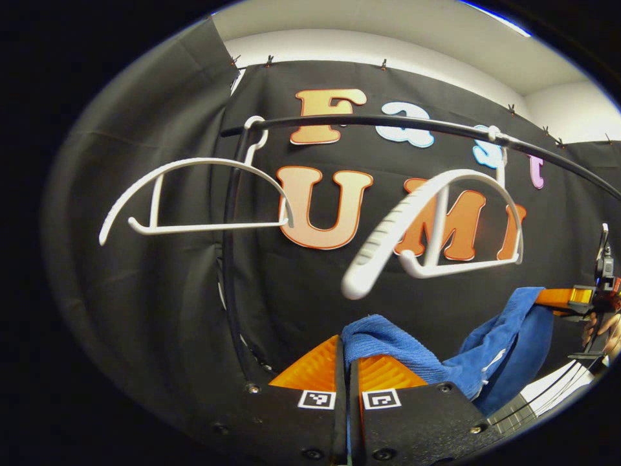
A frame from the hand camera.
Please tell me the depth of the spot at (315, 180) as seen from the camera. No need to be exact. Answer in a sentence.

The estimated depth of the spot at (315, 180) from the camera is 69 cm.

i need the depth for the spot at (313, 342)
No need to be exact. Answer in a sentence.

The range from the camera to the spot at (313, 342) is 82 cm.

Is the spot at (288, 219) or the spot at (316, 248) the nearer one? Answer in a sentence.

Checking the spot at (288, 219) against the spot at (316, 248), the one with less depth is the spot at (288, 219).

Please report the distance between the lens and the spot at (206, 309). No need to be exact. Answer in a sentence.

From where the picture was taken, the spot at (206, 309) is about 70 cm away.

